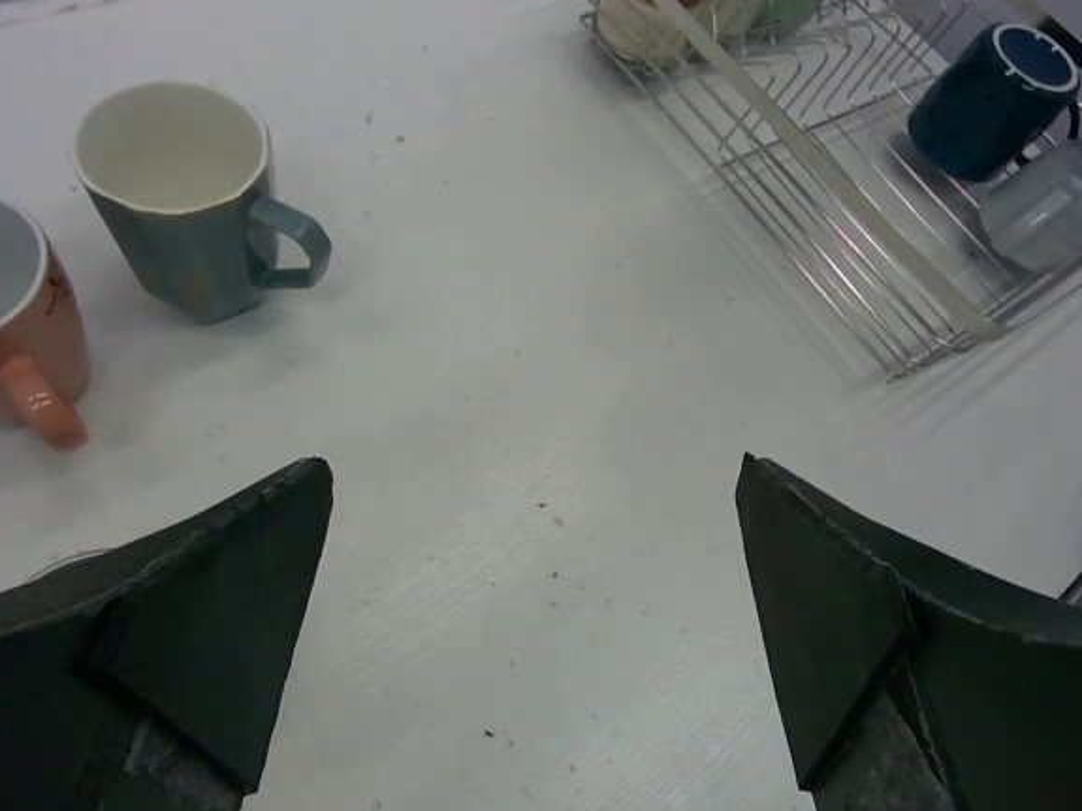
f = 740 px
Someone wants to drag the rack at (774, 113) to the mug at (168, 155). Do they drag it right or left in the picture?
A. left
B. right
A. left
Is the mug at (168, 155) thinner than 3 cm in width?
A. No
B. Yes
A. No
